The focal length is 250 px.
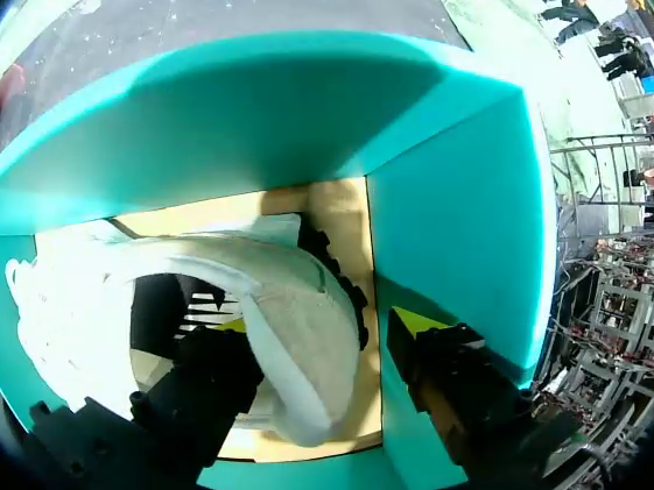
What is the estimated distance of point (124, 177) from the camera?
2.67 inches

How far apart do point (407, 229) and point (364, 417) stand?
0.194 metres

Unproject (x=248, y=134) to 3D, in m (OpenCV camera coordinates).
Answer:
(-0.022, -0.030, 0.061)

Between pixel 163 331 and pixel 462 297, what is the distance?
138 millimetres

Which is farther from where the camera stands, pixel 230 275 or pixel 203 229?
pixel 203 229

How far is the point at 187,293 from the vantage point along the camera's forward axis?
0.384ft

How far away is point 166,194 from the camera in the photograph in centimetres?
11.1

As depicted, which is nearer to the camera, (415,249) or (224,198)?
(415,249)

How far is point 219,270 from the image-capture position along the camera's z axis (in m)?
0.075

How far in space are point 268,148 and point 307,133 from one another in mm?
15

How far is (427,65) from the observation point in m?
0.035

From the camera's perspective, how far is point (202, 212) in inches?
5.91

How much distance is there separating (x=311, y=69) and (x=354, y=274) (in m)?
0.148

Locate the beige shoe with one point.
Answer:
[293,304]

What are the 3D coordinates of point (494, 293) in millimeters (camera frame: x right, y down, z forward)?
(51, 16, 63)

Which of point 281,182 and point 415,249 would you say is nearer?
point 415,249

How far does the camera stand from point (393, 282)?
0.143m

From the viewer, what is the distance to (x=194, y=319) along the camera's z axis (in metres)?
0.118
